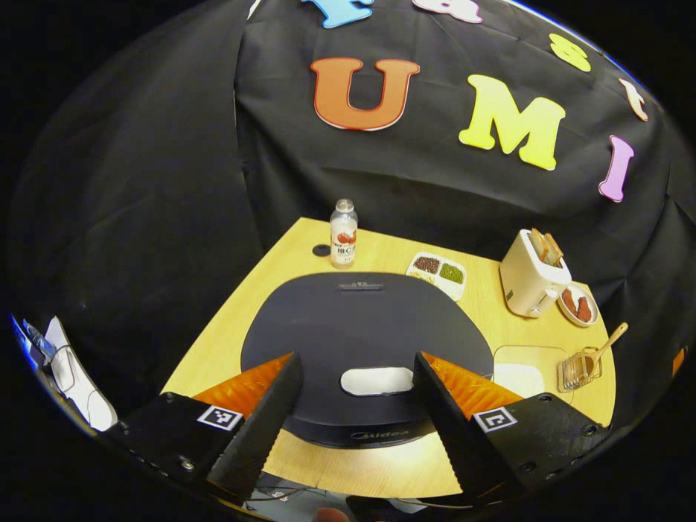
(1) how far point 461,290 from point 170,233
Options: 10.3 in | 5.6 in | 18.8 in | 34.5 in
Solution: 34.5 in
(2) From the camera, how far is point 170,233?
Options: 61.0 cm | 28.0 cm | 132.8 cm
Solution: 61.0 cm
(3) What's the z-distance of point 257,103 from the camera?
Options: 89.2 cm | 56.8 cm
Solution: 56.8 cm
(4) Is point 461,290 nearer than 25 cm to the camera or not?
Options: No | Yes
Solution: No
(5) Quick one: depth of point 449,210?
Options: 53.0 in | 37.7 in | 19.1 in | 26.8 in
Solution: 26.8 in
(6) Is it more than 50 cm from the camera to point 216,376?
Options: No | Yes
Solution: No
